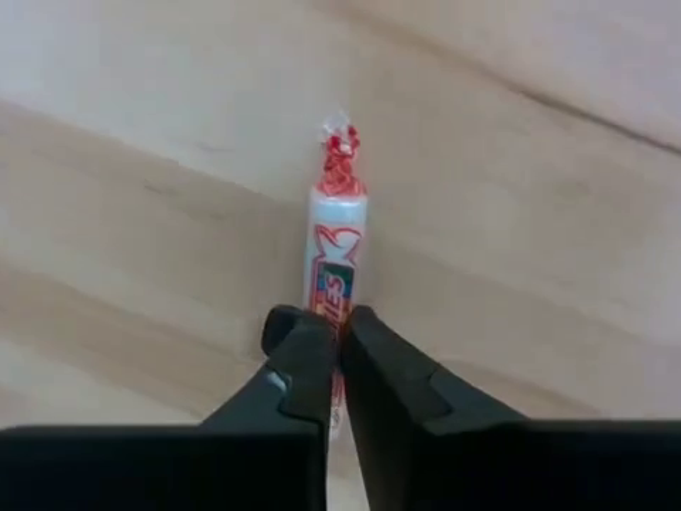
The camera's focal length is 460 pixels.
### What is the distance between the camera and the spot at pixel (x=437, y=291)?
The camera is 11.4 cm from the spot at pixel (x=437, y=291).

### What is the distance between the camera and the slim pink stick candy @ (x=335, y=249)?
The camera is 10.8 cm from the slim pink stick candy @ (x=335, y=249).

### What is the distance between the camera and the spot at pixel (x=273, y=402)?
The camera is 6.2 cm from the spot at pixel (x=273, y=402).

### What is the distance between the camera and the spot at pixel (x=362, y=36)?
The camera is 9.6 cm from the spot at pixel (x=362, y=36).

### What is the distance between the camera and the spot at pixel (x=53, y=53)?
The camera is 10.2 cm from the spot at pixel (x=53, y=53).

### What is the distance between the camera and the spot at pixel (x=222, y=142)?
The camera is 10.6 cm from the spot at pixel (x=222, y=142).

